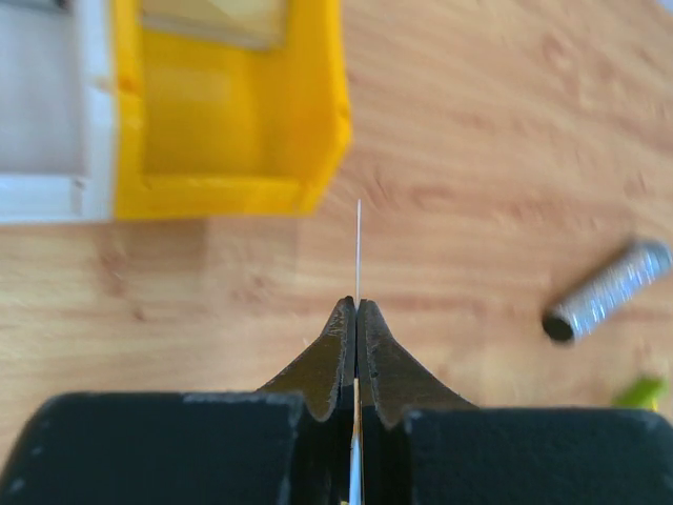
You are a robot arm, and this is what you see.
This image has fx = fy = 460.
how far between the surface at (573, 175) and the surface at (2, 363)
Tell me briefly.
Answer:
55.1 cm
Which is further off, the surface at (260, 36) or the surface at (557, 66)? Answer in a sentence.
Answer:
The surface at (557, 66) is deeper.
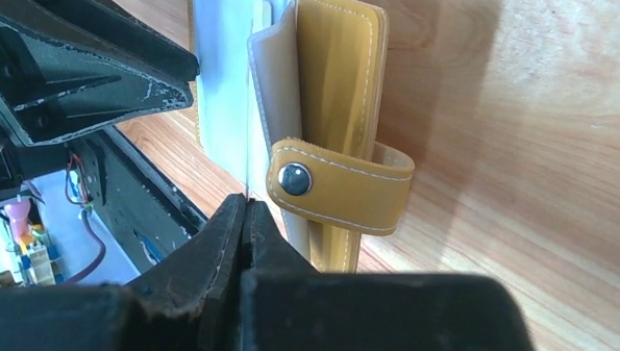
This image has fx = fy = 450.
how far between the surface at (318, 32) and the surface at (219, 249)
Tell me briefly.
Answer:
8.5 cm
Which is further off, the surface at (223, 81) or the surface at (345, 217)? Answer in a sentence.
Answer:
The surface at (223, 81) is deeper.
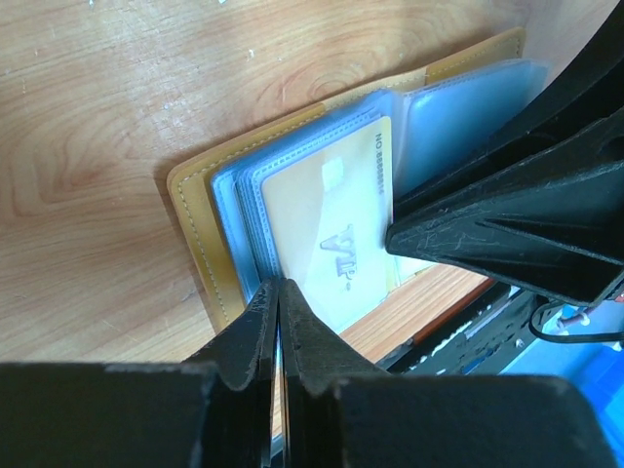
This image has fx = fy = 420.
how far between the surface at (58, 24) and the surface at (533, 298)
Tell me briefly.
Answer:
38.9 cm
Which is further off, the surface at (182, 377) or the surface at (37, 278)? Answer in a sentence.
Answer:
The surface at (37, 278) is deeper.
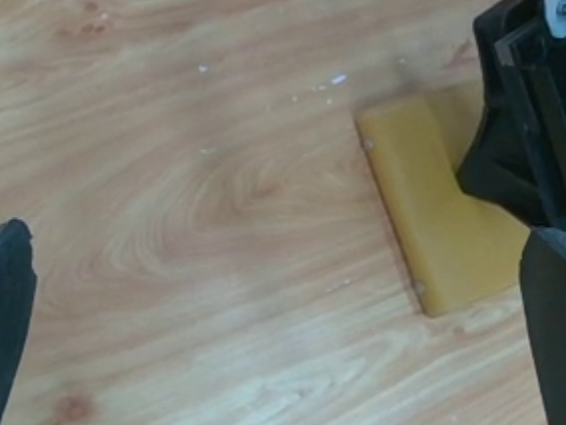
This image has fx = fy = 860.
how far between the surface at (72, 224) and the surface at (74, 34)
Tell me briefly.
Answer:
8.7 cm
